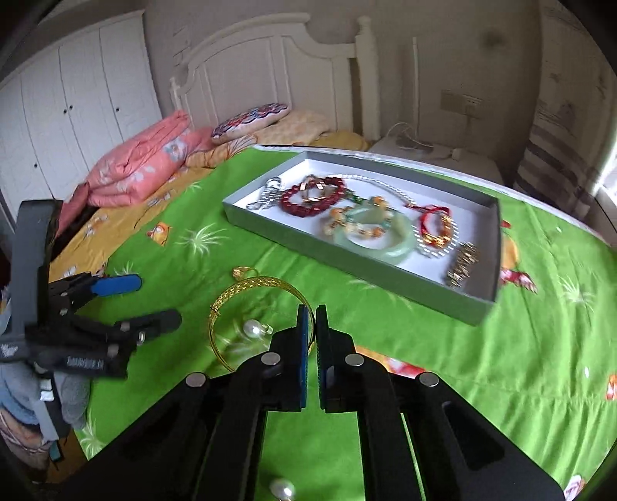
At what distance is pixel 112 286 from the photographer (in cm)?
17.3

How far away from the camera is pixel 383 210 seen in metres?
0.225

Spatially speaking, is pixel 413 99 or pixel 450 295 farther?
pixel 413 99

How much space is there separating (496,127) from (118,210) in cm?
167.5

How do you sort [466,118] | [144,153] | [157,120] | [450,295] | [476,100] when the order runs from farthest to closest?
[157,120]
[144,153]
[466,118]
[476,100]
[450,295]

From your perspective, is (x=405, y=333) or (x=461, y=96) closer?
(x=405, y=333)

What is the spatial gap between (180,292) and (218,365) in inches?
3.76

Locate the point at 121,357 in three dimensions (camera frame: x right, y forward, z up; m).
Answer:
(-0.104, 0.091, -0.056)

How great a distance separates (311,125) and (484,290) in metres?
0.961

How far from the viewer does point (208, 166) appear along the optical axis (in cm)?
91.6

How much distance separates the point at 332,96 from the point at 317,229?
948 mm

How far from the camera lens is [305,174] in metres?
0.348

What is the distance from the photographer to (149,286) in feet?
0.728

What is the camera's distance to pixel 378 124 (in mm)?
887

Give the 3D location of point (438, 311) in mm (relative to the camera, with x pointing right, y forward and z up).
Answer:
(100, 163, -44)

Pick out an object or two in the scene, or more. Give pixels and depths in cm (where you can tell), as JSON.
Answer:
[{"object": "pink quilt", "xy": [135, 170], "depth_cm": 76.7}, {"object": "gold bangle", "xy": [261, 282]}, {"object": "bedside cabinet", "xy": [432, 154], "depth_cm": 73.0}, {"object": "grey jewelry tray", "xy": [386, 270], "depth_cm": 17.1}, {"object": "pearl earring", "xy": [255, 328], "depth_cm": 16.5}]

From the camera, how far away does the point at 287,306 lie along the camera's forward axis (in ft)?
0.615

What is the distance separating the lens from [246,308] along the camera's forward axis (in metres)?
0.189
